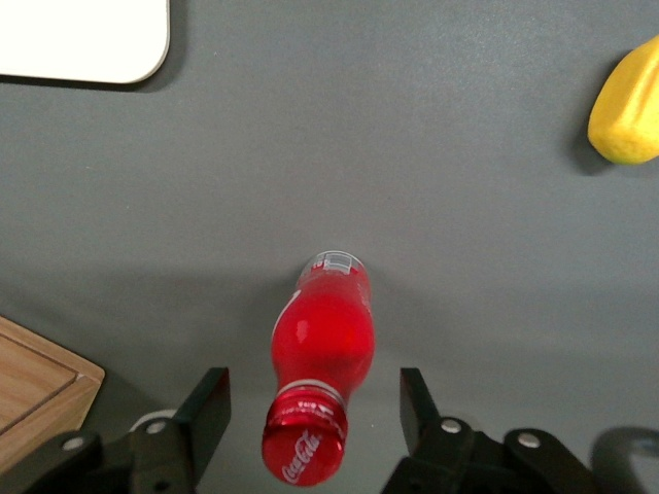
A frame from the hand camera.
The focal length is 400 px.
In this image, the depth of the tray at (125, 53) is roughly 11 inches.
In this image, the depth of the spot at pixel (531, 217) is roughly 11 inches.
In this image, the depth of the spot at pixel (436, 427) is roughly 4 inches.
In this image, the depth of the spot at pixel (74, 408) is roughly 11 inches.
In this image, the depth of the spot at pixel (481, 210) is roughly 11 inches.
In this image, the depth of the spot at pixel (358, 378) is roughly 7 inches.
